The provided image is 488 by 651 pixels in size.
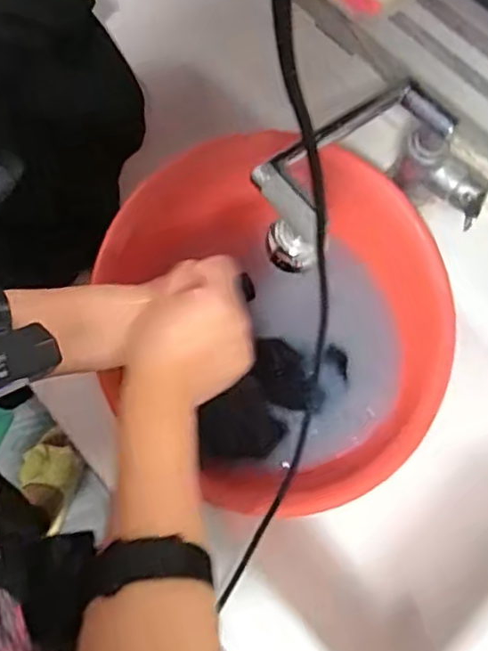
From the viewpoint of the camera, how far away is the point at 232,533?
1.824 ft

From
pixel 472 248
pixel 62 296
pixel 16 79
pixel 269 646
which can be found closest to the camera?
pixel 62 296

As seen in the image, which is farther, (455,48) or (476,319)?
(476,319)

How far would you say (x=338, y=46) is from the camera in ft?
2.226

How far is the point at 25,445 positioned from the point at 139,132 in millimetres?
899

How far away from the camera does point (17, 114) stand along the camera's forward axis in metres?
0.614

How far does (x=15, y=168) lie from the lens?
0.611 meters

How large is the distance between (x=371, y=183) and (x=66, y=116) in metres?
0.335

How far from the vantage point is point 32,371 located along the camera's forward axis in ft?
1.208

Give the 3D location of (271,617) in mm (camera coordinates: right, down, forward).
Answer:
(21, 227, 529)

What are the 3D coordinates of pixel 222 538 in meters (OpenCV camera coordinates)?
(-0.019, 0.176, 0.553)

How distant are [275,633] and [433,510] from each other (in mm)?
197

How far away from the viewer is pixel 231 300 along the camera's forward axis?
1.408 ft

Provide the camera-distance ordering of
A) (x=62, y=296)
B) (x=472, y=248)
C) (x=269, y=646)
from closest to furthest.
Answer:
1. (x=62, y=296)
2. (x=269, y=646)
3. (x=472, y=248)

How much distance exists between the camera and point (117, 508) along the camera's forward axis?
0.419 metres

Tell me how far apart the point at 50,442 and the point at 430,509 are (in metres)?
0.892

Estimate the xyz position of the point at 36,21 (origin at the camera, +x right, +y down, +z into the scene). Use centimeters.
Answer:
(-22.4, -32.8, 61.9)

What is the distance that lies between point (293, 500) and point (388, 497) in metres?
0.113

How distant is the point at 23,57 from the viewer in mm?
611

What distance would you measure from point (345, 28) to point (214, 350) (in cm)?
45.6

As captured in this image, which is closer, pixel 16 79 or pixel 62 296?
pixel 62 296

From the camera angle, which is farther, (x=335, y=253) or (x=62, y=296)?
(x=335, y=253)

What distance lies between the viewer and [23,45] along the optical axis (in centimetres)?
61.1
